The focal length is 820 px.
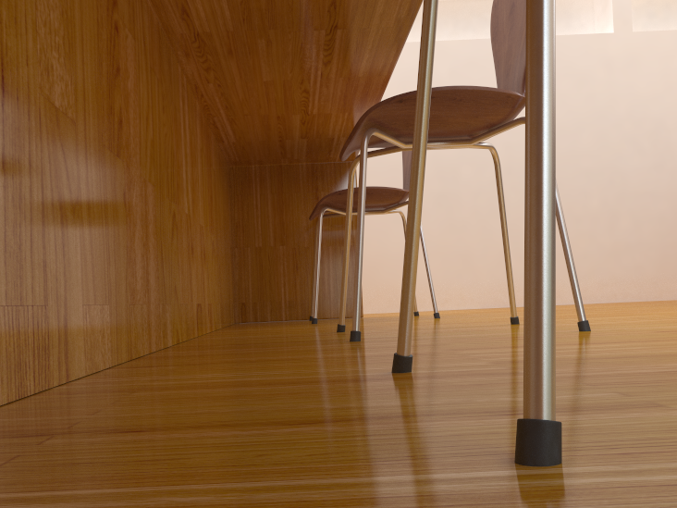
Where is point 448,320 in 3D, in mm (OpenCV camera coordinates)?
(285, 175, 2156)

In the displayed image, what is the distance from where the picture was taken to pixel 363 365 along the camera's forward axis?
0.80m

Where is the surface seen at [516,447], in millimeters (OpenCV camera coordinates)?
(68, 74, 317)

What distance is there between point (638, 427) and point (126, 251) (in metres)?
0.78

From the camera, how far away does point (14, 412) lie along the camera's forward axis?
0.54 m

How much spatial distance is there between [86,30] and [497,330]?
0.87 m

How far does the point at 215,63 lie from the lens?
1.67 m

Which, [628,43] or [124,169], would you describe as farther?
[628,43]

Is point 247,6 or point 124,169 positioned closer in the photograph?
point 124,169

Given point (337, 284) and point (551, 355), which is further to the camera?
point (337, 284)

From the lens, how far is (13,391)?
60cm

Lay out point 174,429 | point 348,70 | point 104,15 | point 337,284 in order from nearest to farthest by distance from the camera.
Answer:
point 174,429, point 104,15, point 348,70, point 337,284

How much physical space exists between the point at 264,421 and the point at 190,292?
4.06ft

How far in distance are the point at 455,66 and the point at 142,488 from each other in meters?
3.63

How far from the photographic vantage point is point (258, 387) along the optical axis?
0.64 metres

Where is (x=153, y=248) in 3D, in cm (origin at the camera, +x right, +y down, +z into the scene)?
(-28, -1, 125)

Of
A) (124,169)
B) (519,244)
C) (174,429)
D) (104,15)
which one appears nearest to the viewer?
(174,429)

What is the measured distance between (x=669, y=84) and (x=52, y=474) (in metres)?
3.91

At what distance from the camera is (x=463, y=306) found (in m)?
3.69

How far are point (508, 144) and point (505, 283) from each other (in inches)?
24.4

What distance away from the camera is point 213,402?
546 mm

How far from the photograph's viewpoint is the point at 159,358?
1.06m

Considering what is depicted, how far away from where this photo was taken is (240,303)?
2.87 m
